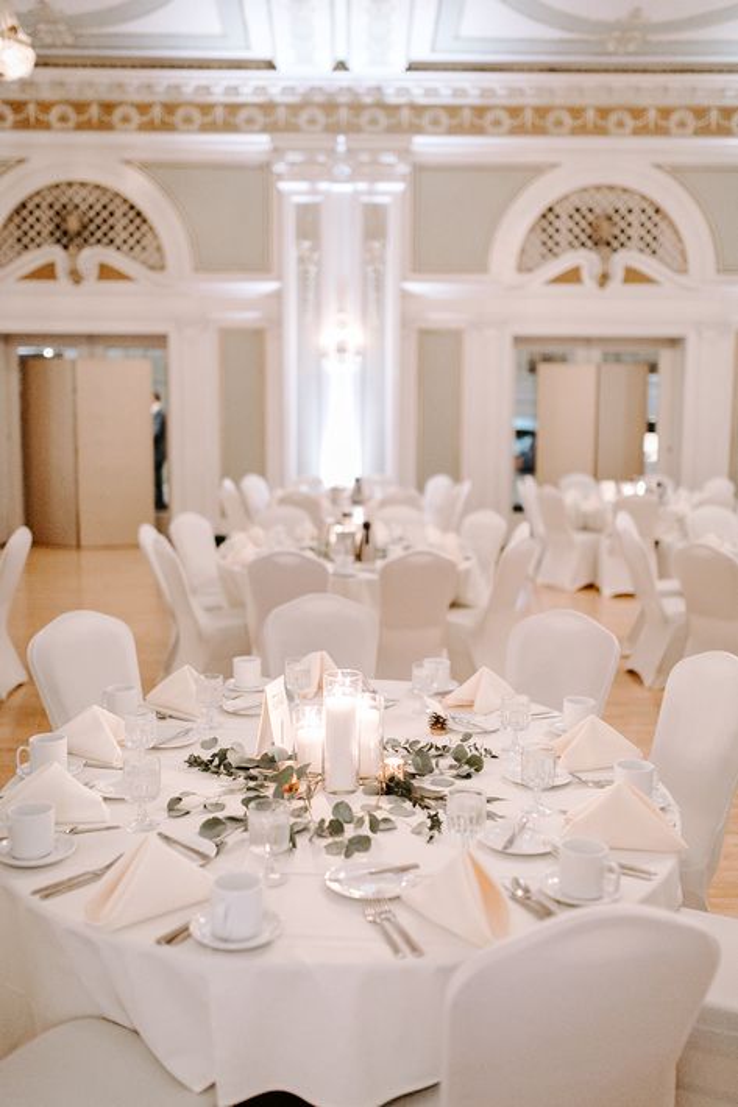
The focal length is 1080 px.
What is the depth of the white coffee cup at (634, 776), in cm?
232.6
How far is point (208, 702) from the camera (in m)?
2.963
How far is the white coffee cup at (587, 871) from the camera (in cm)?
191.0
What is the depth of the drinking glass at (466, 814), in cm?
206.2
